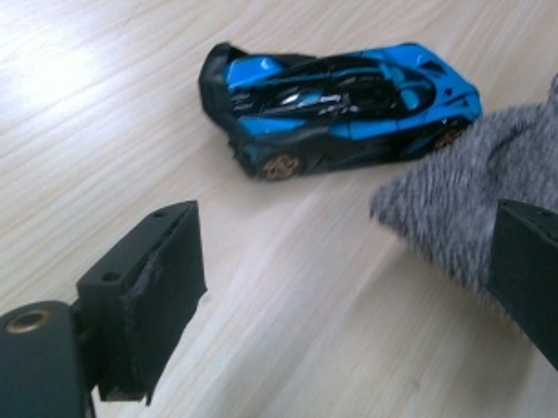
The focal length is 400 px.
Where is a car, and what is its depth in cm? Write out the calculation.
Pixel: (378, 104)
Opposite edges: (204, 110), (480, 113)
Span in pixels = √((480 − 204)² + (113 − 110)²) = 276 px
True span ≈ 13.9 cm
Distance = focal length × true span ÷ span in pixels = 400 × 13.9 ÷ 276 = 20.1 cm
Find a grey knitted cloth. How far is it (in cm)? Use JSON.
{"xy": [546, 156], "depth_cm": 13.2}
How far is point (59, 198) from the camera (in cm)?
17.9
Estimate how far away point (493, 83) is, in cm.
25.5
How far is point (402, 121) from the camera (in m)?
0.19
